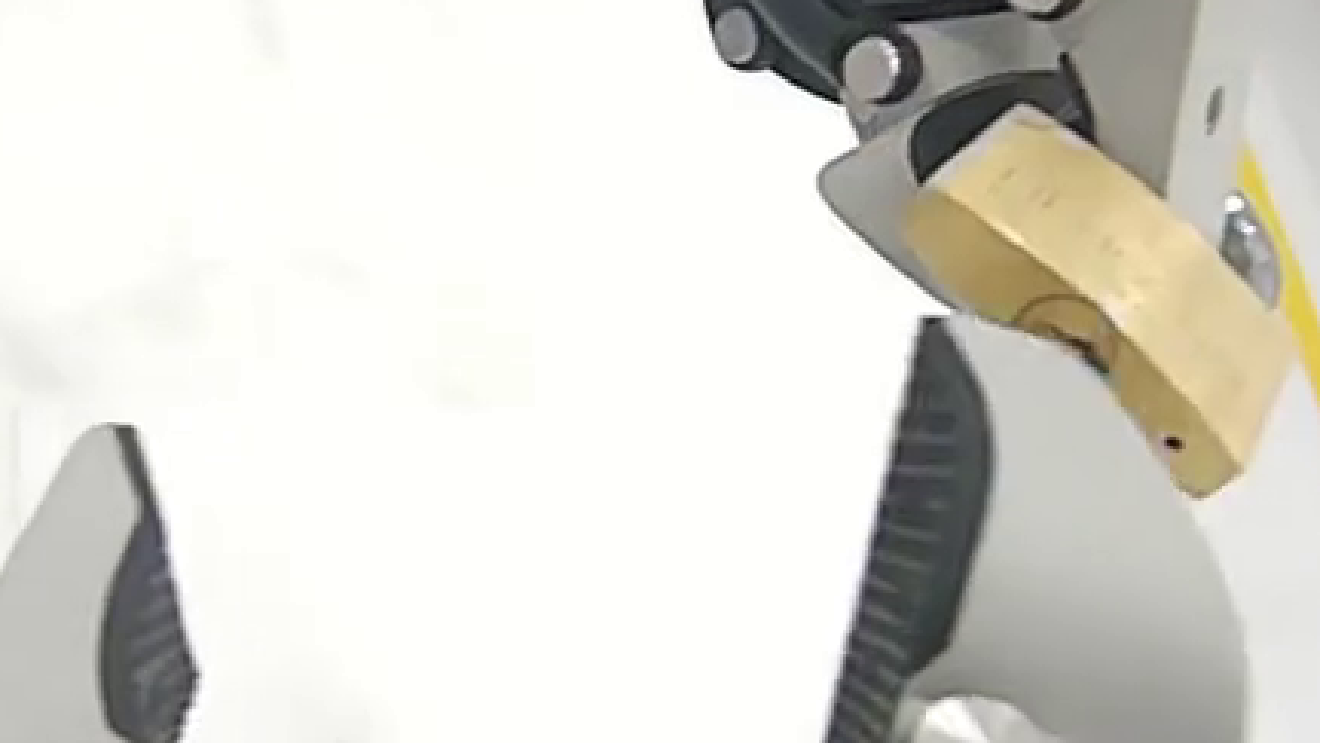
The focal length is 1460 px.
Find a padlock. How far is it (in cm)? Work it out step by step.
Pixel: (1107, 285)
Edge pixels: (947, 163), (1269, 420)
Span in the image = sqrt((1269 - 947)^2 + (420 - 163)^2) = 412 px
Actual span: about 4.7 cm
Depth = focal length * actual span / span in the image = 1460 * 4.7 / 412 = 16.7 cm
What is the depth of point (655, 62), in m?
0.515
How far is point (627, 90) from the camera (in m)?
0.504
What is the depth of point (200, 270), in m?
0.399
